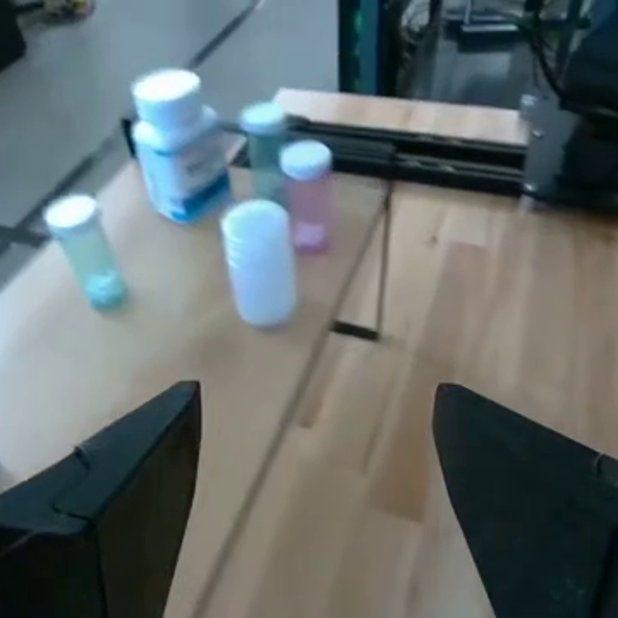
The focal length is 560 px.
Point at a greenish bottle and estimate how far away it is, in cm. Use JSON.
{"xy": [83, 249], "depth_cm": 29.0}
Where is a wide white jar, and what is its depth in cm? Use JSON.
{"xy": [175, 119], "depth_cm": 32.2}
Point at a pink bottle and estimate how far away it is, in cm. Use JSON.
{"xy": [309, 194], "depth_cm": 30.5}
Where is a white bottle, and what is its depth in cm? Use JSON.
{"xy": [260, 260], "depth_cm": 26.8}
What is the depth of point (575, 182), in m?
0.56
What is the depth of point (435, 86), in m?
2.26
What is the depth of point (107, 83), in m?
2.76
